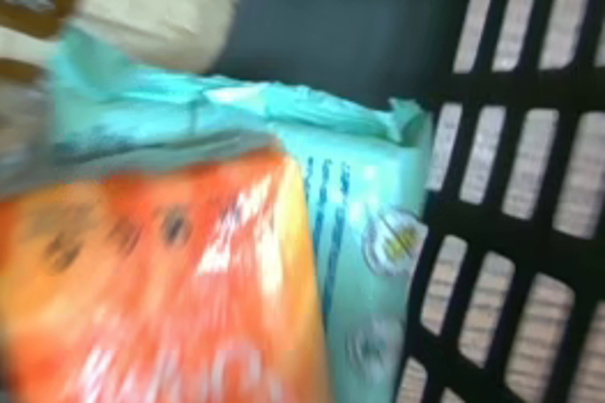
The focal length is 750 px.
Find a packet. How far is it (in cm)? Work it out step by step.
Pixel: (148, 265)
Edges: (15, 397), (322, 356)
Apparent size = sqrt((322 - 15)**2 + (397 - 356)**2) = 310 px
Actual size ~ 4.9 cm
Distance = focal length * actual size / apparent size = 750 * 4.9 / 310 = 11.9 cm
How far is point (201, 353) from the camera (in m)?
0.116
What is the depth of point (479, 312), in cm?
17.9
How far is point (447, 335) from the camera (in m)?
0.190
